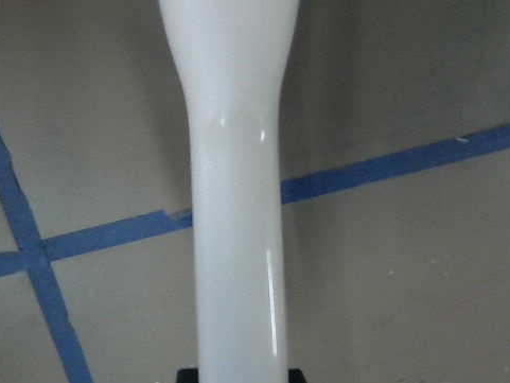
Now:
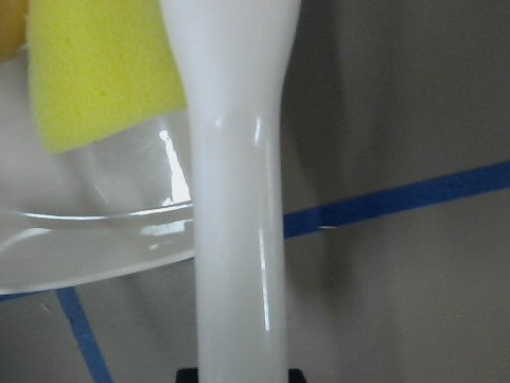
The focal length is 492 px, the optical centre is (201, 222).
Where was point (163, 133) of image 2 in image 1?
out of view
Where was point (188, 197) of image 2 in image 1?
out of view
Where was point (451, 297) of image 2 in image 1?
out of view
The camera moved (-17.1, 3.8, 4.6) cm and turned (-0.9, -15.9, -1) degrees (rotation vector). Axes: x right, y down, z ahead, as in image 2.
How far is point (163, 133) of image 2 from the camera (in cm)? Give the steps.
Same point in image 1: out of view, so can't triangulate
Estimated depth ~ 18.6 cm
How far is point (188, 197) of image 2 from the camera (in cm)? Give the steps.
Same point in image 1: out of view, so can't triangulate
Estimated depth ~ 19.3 cm
